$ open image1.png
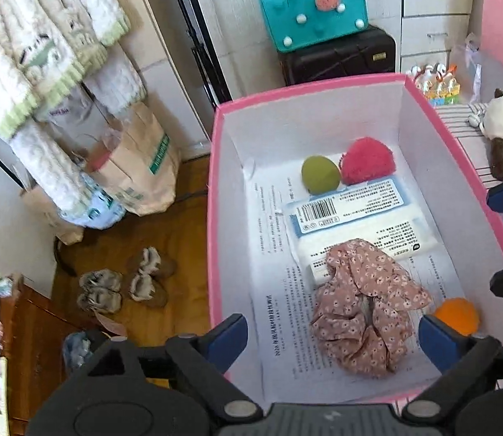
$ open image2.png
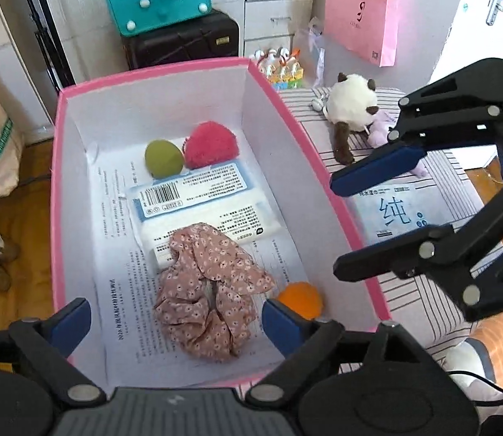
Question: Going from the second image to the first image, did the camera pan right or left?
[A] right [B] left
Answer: [B] left

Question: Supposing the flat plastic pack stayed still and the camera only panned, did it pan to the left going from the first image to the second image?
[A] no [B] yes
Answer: [A] no

